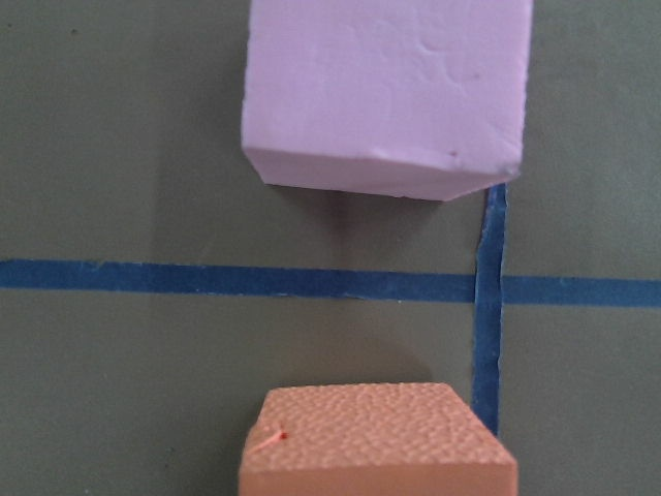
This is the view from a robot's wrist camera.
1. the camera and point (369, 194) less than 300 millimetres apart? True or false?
True.
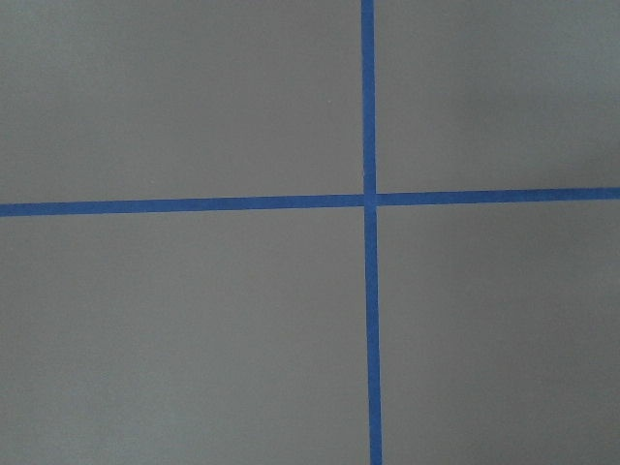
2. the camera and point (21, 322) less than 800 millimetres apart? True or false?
True.
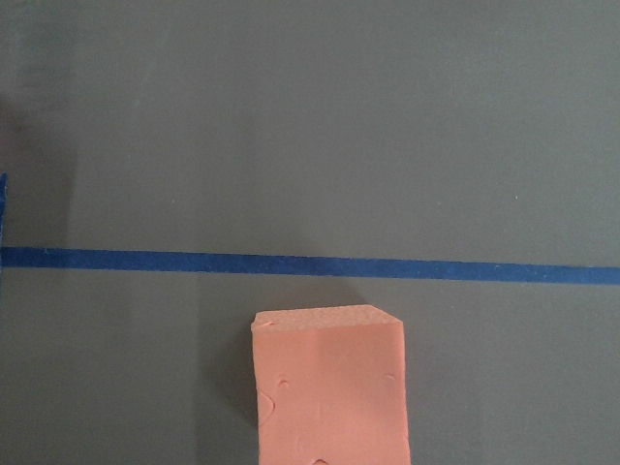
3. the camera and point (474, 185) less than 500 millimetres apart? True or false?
True.
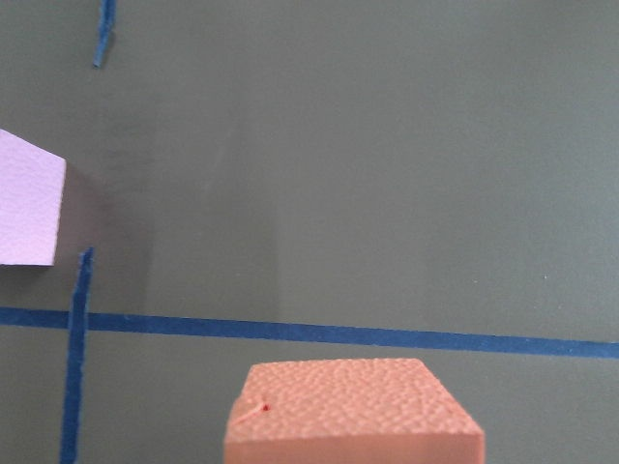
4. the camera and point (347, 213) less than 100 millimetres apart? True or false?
False.
